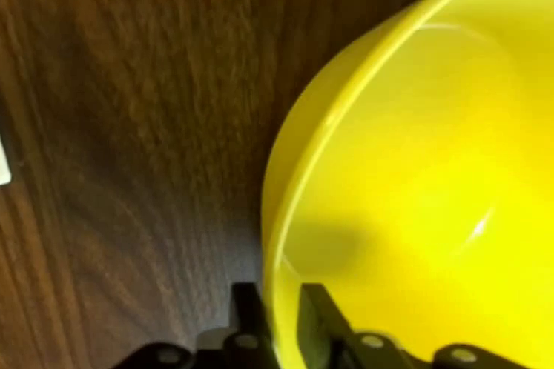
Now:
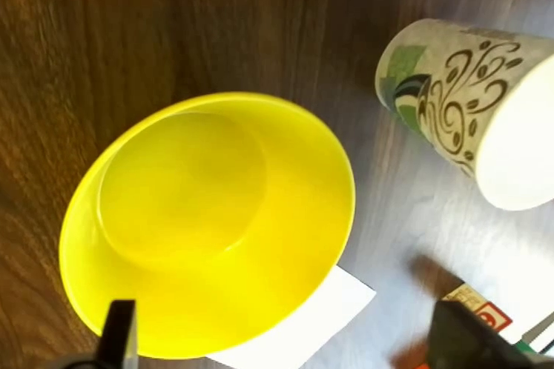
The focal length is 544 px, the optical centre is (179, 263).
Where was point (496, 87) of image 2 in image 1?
out of view
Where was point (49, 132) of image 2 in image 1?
[206, 55]
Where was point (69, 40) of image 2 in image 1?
out of view
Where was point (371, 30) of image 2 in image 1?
out of view
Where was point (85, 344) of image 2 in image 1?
out of view
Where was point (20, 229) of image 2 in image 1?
[134, 228]
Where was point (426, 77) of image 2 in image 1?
out of view
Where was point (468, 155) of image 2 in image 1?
out of view
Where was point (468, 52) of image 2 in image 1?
out of view
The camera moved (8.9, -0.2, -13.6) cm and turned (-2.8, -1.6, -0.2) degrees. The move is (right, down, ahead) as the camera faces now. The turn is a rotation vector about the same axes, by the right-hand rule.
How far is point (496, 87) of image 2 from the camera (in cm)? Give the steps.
Same point in image 1: out of view, so can't triangulate
Depth by eye: about 26.1 cm
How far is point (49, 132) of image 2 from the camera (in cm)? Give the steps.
Same point in image 1: (206, 55)
Lens distortion: small
Without the rotation = (206, 55) rotated by (2.8, 1.6, 0.2) degrees = (223, 24)
Disparity in x = 223 - 49 = 174 px
Pixels from centre = 223 - 179 = 44 px
Depth = (focal length * move right - pixels from centre * move ahead) / disparity = (544 * 8.9 - 44 * (-13.6)) / 174 = (4841.6 - (-598.4)) / 174 = 5440 / 174 = 31.3 cm
